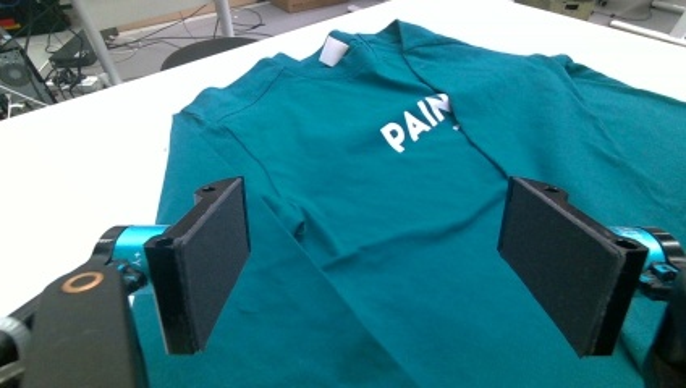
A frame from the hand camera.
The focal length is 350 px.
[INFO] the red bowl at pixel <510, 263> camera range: No red bowl in this image.
